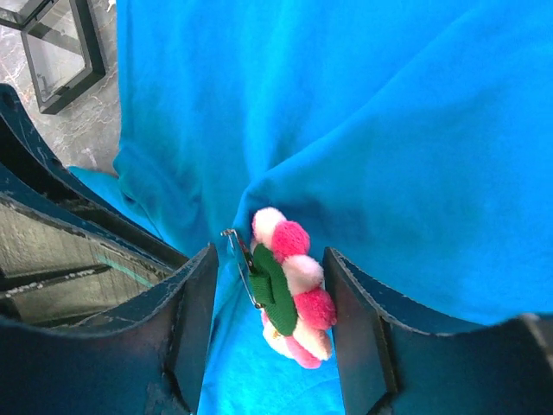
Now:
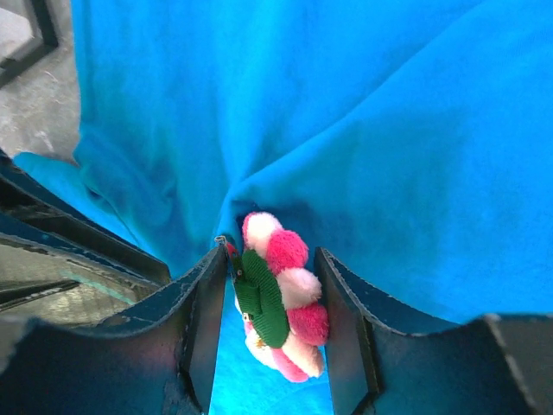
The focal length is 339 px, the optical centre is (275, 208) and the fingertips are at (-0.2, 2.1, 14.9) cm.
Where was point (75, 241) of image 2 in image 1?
[109, 230]
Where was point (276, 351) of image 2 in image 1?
[289, 338]
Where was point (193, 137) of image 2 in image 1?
[217, 145]
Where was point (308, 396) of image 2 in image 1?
[323, 392]
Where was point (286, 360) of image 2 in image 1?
[298, 346]
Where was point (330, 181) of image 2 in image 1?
[339, 179]
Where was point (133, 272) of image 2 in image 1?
[158, 260]
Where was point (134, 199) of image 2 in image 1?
[163, 202]
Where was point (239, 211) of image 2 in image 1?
[255, 208]
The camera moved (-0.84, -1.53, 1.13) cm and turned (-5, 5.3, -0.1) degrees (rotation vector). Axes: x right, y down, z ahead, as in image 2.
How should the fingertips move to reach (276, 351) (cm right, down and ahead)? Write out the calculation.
Same point in image 1: (289, 338)
Lens distortion: small
Corrected for the turn = (289, 338) rotated by (5, -5.3, 0.1) degrees = (257, 305)
Parallax in y = 305 − 351 = -46 px
Pixels from centre = 305 − 208 = 97 px
Depth = (focal length × move down − pixels from centre × move ahead) / parallax = (339 × (-1.53) − 97 × 1.13) / (-46) = (-518.67 − 109.61) / (-46) = -628.28 / (-46) = 13.7 cm
Right of the camera = (x − centre x) × depth / focal length = (276 − 275) × 13.7 / 339 = 0.0 cm
Down from the camera = (y − centre y) × depth / focal length = (351 − 208) × 13.7 / 339 = 5.8 cm
Offset = (right, down, depth) − fingertips = (0.0, 5.8, 13.7) − (-0.2, 2.1, 14.9) = (0.2, 3.7, -1.2) cm
If I closed now, would that point be between the fingertips? maybe
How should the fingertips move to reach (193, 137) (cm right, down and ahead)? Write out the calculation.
Same point in image 1: (217, 145)
Lens distortion: small
Corrected for the turn = (217, 145) rotated by (5, -5.3, 0.1) degrees = (183, 112)
Parallax in y = 112 − 137 = -25 px
Pixels from centre = 112 − 208 = -96 px
Depth = (focal length × move down − pixels from centre × move ahead) / parallax = (339 × (-1.53) − (-96) × 1.13) / (-25) = (-518.67 − (-108.48)) / (-25) = -410.19 / (-25) = 16.4 cm
Right of the camera = (x − centre x) × depth / focal length = (193 − 275) × 16.4 / 339 = -4.0 cm
Down from the camera = (y − centre y) × depth / focal length = (137 − 208) × 16.4 / 339 = -3.4 cm
Offset = (right, down, depth) − fingertips = (-4.0, -3.4, 16.4) − (-0.2, 2.1, 14.9) = (-3.8, -5.5, 1.5) cm
If I closed now, would that point be between the fingertips? no
